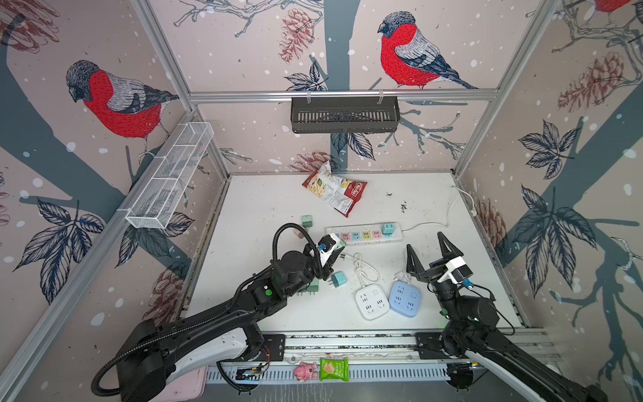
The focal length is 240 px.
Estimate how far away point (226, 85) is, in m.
0.926
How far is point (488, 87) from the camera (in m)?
0.935
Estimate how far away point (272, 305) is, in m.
0.557
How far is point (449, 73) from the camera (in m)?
0.909
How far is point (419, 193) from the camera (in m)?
1.144
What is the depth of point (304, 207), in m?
1.103
